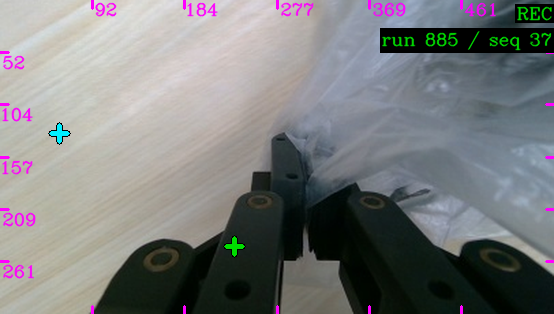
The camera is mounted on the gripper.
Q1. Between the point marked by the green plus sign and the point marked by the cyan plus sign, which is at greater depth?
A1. the point marked by the cyan plus sign

